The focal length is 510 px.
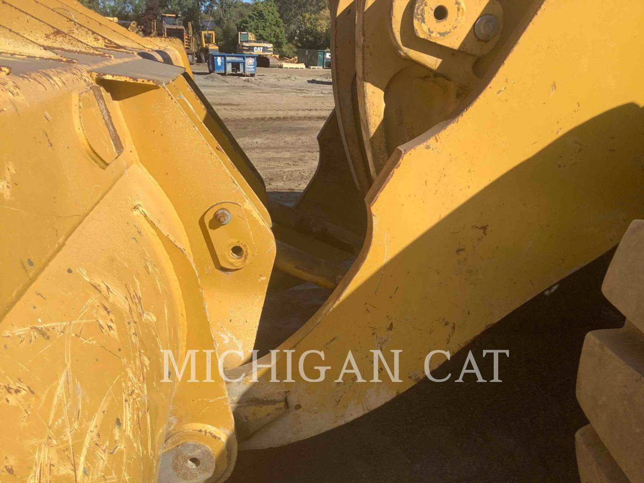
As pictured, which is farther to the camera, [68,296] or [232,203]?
[232,203]

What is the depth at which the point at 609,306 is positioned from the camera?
267cm

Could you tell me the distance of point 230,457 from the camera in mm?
1513

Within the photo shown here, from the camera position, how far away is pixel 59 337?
0.85m

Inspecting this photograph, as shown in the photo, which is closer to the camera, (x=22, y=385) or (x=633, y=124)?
(x=22, y=385)

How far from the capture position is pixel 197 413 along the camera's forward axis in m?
1.49

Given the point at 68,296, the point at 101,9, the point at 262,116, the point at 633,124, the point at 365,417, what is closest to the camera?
the point at 68,296

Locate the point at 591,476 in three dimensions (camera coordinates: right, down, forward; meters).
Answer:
(0.63, 0.55, 1.19)

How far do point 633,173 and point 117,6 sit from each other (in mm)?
56342

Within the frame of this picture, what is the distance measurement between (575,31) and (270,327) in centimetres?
214

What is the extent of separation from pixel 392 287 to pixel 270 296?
1.88 meters

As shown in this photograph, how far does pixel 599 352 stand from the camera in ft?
3.63

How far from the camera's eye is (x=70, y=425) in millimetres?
821

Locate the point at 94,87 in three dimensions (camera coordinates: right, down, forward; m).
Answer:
(-0.56, -0.38, 1.24)

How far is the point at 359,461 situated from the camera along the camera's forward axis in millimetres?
1943

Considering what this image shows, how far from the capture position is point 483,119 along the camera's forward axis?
137cm

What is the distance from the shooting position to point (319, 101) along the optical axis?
42.7 ft

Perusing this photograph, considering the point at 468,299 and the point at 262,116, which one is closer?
the point at 468,299

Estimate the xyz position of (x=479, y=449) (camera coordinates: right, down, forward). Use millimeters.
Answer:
(619, 818, 1985)

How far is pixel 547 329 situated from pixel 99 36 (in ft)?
8.28

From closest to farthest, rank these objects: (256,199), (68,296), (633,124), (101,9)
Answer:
(68,296) < (633,124) < (256,199) < (101,9)

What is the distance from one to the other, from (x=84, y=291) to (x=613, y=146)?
1.37 metres

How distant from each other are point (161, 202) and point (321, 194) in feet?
4.35
